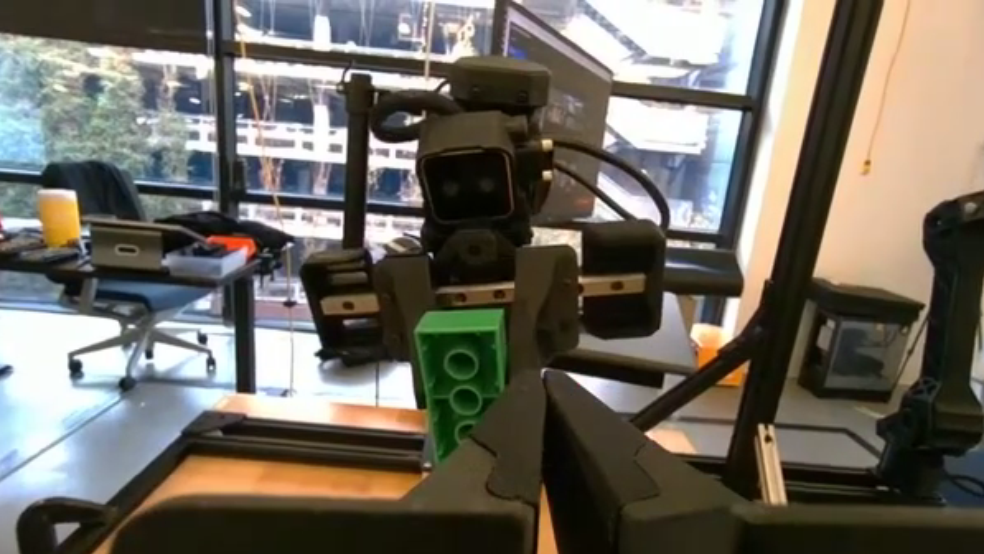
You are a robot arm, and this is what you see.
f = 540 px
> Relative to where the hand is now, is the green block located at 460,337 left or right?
Left
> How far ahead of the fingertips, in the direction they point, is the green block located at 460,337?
50 millimetres
